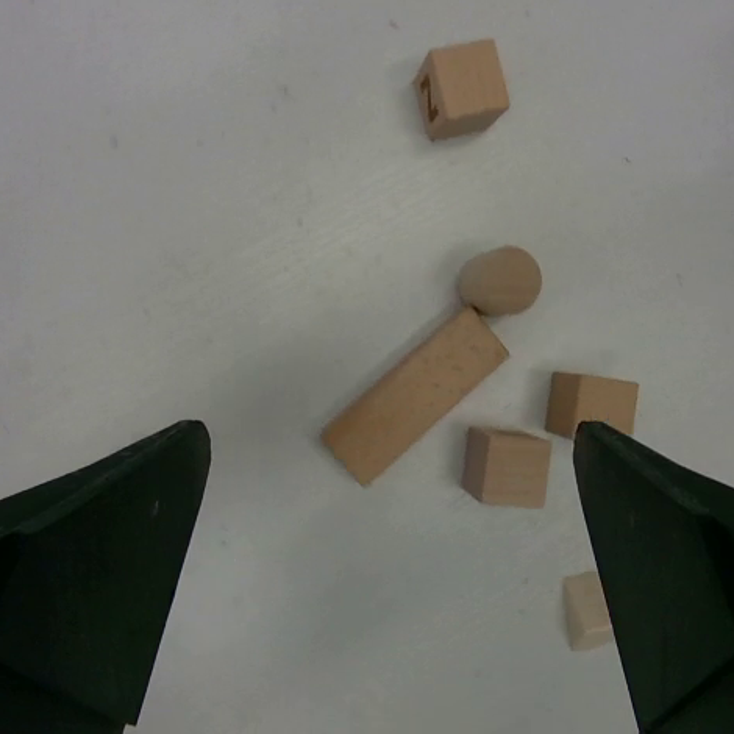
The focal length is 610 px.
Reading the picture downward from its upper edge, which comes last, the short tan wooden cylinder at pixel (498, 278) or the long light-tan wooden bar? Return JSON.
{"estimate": "the long light-tan wooden bar"}

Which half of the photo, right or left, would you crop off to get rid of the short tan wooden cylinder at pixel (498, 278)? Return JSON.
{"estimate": "right"}

